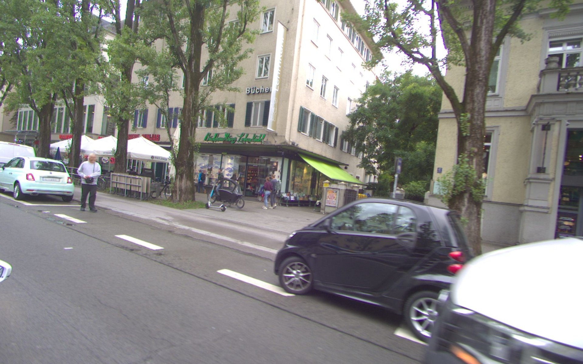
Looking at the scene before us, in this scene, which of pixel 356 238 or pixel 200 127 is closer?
pixel 356 238

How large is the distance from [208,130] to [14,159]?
41.7 ft

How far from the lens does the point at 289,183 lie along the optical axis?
757 inches

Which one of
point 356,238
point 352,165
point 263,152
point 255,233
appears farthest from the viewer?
point 352,165

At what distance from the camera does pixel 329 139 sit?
23.8 metres

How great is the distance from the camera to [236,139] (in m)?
19.6

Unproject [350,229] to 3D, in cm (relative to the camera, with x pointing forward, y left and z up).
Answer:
(465, -89, -59)

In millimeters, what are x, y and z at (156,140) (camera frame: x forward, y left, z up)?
(23988, 10916, 3828)

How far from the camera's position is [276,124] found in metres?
18.9

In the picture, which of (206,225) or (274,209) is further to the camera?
(274,209)

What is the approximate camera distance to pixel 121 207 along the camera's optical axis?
11.1 m

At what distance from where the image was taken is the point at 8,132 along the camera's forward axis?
163 feet

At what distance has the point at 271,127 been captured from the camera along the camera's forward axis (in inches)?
734

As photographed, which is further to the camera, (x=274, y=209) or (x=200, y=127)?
(x=200, y=127)

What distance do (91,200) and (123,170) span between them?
8.14 meters

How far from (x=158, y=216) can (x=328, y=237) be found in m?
7.81

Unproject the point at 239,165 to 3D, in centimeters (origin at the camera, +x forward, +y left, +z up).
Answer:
(2143, 382, 172)

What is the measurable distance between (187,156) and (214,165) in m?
9.10

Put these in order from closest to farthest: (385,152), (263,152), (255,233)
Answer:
1. (255,233)
2. (263,152)
3. (385,152)

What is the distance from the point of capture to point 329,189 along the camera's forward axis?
17094mm

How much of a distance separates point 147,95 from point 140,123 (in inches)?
721

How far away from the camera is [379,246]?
147 inches

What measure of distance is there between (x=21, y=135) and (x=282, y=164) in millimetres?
45083
